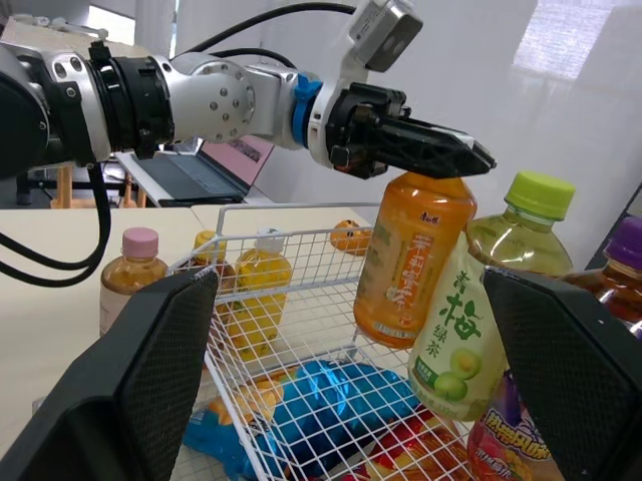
The camera sees the yellow cap at pixel (540,194) at a depth of 20 cm.
To grasp the yellow cap at pixel (540,194), the gripper must open about 2 cm.
End to end, the yellow cap at pixel (540,194) spans about 3 cm.
